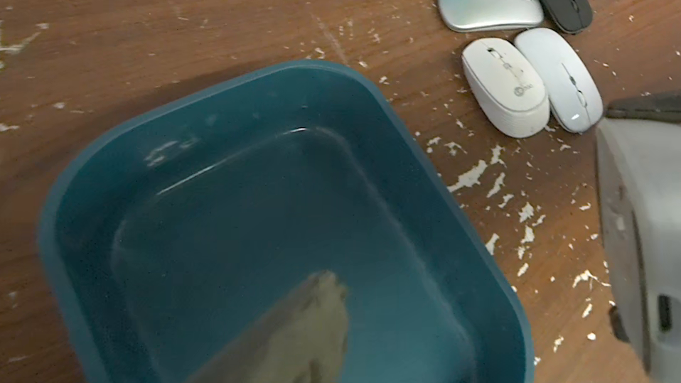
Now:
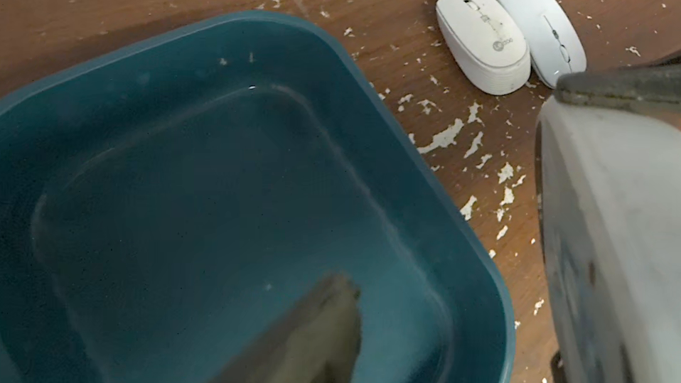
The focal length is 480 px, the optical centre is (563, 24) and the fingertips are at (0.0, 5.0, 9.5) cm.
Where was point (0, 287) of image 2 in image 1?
[91, 298]
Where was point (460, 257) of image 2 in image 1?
[483, 289]
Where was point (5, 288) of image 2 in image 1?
[94, 300]
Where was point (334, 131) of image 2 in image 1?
[369, 170]
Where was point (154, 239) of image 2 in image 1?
[212, 265]
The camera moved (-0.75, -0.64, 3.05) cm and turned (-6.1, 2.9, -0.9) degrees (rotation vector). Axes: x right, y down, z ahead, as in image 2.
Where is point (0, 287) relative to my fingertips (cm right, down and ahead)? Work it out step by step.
Same point in image 1: (91, 298)
Lens distortion: small
Without the rotation = (91, 298) rotated by (6.1, -2.9, 0.9) degrees = (64, 238)
Disparity in x = 64 - 0 = 64 px
Pixels from centre = 64 - 563 = -499 px
Depth = (focal length * move right - pixels from centre * move ahead) / disparity = (480 * (-0.75) - (-499) * 3.05) / 64 = (-360 - (-1521.95)) / 64 = 1161.95 / 64 = 18.2 cm
Right of the camera ≈ -21.4 cm
Down from the camera ≈ 9.4 cm
Offset = (right, down, depth) - fingertips = (-21.4, 9.4, 18.2) - (0.0, 5.0, 9.5) = (-21.4, 4.4, 8.7) cm
If I closed now, would that point be between the fingertips? no
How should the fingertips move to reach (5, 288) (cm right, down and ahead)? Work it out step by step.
Same point in image 1: (94, 300)
Lens distortion: small
Without the rotation = (94, 300) rotated by (6.1, -2.9, 0.9) degrees = (68, 240)
Disparity in x = 68 - 5 = 63 px
Pixels from centre = 68 - 563 = -495 px
Depth = (focal length * move right - pixels from centre * move ahead) / disparity = (480 * (-0.75) - (-495) * 3.05) / 63 = (-360 - (-1509.75)) / 63 = 1149.75 / 63 = 18.2 cm
Right of the camera ≈ -21.3 cm
Down from the camera ≈ 9.4 cm
Offset = (right, down, depth) - fingertips = (-21.3, 9.4, 18.2) - (0.0, 5.0, 9.5) = (-21.3, 4.4, 8.7) cm
If I closed now, would that point be between the fingertips? no
